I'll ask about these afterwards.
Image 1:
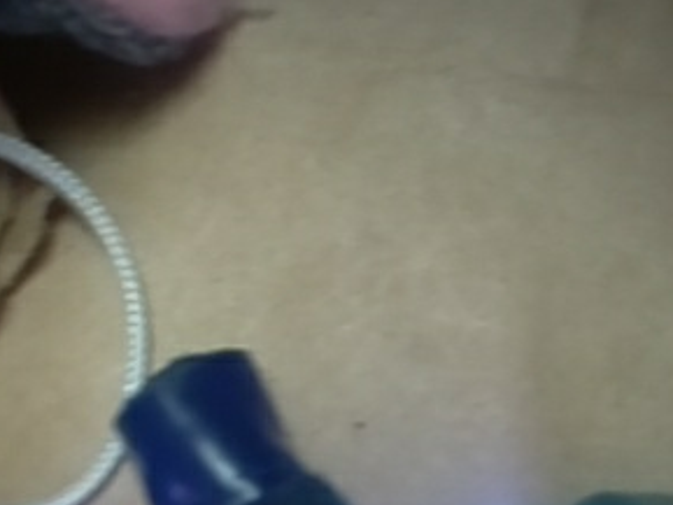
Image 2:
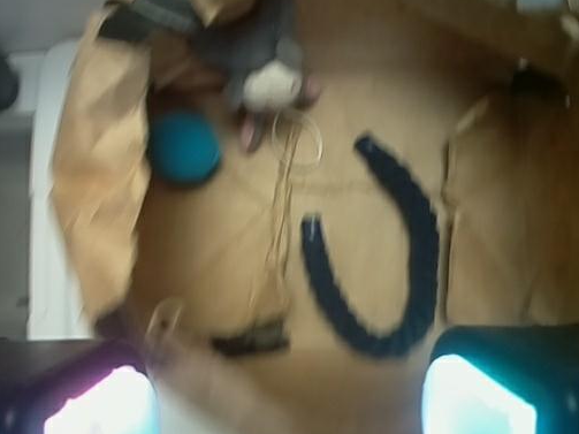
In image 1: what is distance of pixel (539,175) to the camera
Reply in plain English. Depth: 7.4 cm.
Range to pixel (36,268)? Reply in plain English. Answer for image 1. I'd say 7.0 cm.
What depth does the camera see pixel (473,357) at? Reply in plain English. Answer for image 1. Somewhere near 6.9 cm.
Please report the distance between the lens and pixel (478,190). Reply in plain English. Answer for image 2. Depth: 24.5 cm.
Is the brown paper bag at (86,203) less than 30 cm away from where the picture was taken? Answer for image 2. yes
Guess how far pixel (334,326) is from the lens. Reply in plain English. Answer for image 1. Roughly 7.0 cm from the viewpoint.
